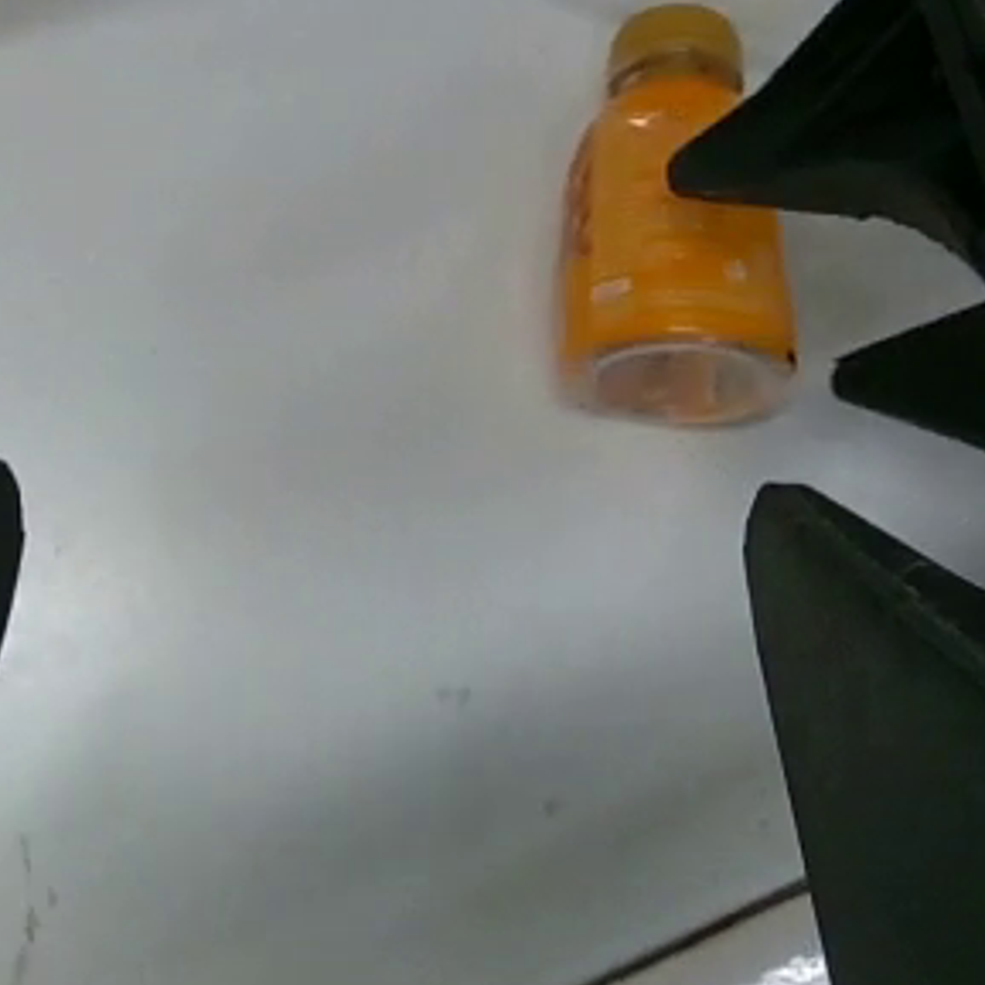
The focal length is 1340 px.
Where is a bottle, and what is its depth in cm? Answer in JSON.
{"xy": [676, 305], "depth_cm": 34.6}
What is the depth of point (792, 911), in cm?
36.9
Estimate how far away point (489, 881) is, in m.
0.358
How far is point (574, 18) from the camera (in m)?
0.431
